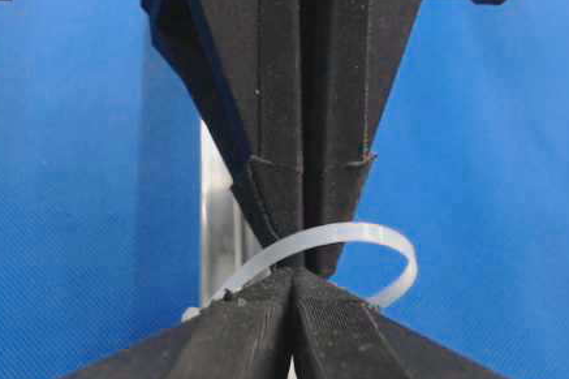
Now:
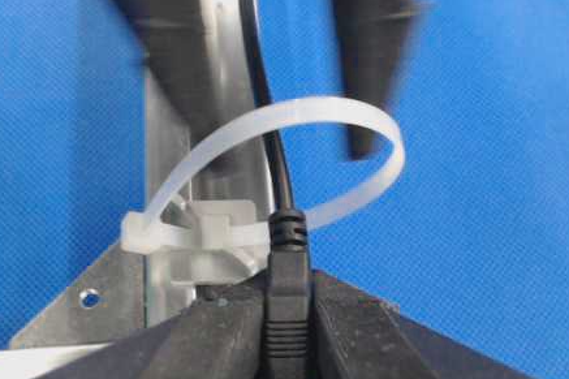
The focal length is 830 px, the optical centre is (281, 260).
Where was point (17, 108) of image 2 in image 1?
[85, 218]
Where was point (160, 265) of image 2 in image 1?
hidden
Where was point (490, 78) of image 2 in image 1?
[484, 207]
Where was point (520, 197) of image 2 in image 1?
[510, 308]
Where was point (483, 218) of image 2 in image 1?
[478, 324]
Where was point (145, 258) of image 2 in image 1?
hidden
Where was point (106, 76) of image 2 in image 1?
[160, 194]
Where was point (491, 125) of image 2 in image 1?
[485, 246]
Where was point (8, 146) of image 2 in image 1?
[77, 249]
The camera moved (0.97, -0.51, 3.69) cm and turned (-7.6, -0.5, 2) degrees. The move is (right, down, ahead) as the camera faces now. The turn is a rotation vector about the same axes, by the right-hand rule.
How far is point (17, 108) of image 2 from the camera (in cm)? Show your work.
Match in image 1: (85, 218)
Lens distortion: small
Corrected for the turn = (85, 218) rotated by (7.6, 0.5, -2) degrees = (86, 113)
Disparity in x = 86 - 17 = 69 px
Pixels from centre = 86 - 281 = -195 px
Depth = (focal length × move right - pixels from centre × move ahead) / disparity = (830 × 0.97 - (-195) × 3.69) / 69 = (805.1 - (-719.55)) / 69 = 1524.65 / 69 = 22.1 cm
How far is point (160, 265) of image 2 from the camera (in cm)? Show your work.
Match in image 1: hidden, so can't triangulate
Estimated depth ≈ 17.5 cm
